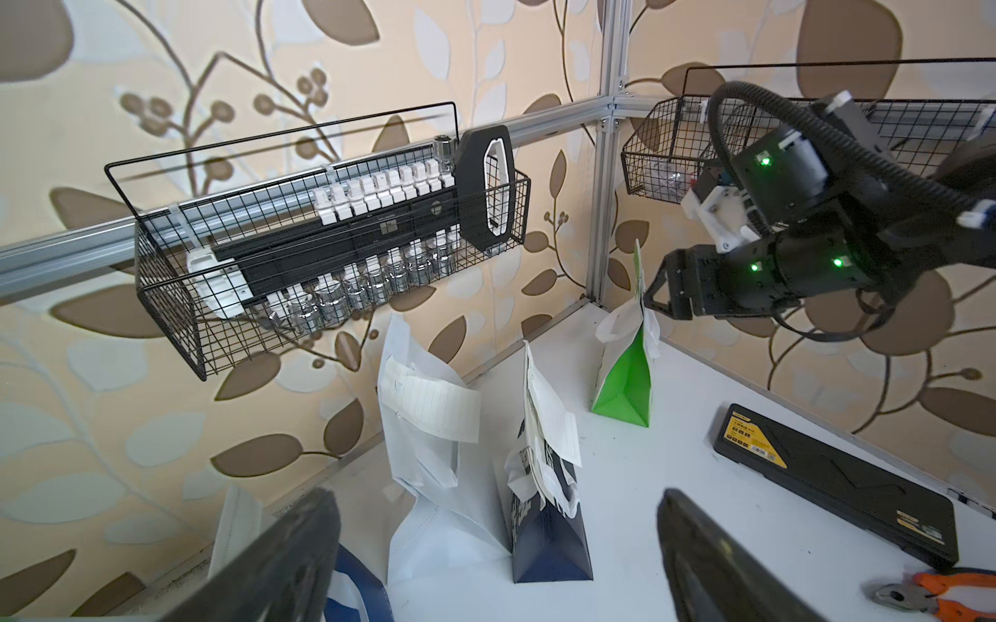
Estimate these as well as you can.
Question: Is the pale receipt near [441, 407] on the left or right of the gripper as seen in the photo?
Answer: I'd say left.

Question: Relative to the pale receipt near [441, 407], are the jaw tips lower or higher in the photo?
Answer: In the photo, the jaw tips appear lower than the pale receipt near [441, 407].

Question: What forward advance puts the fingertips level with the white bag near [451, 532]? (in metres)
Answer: Still 0.215 m.

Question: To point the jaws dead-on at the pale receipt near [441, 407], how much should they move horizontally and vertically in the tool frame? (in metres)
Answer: It's 0.071 m left and 0.216 m down.

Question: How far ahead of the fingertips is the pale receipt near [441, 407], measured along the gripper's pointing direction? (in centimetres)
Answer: Close to 28.1 cm.

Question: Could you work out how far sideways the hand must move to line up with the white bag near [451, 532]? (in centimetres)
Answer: Should be 5.8 cm left.

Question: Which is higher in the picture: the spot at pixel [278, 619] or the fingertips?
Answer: In the picture, the fingertips appear higher than the spot at pixel [278, 619].

